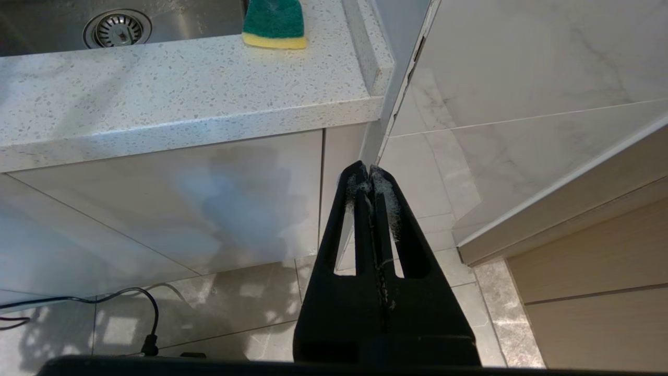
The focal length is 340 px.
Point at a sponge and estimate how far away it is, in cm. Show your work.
Pixel: (274, 17)
Endpoints: (243, 24), (303, 24)
Apparent span = 303 - 243 = 60 px
Physical span ~ 5.5 cm
Distance = focal length * physical span / apparent span = 340 * 5.5 / 60 = 31.2 cm
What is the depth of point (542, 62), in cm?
27.6
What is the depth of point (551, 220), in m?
0.61
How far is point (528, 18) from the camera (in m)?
0.23
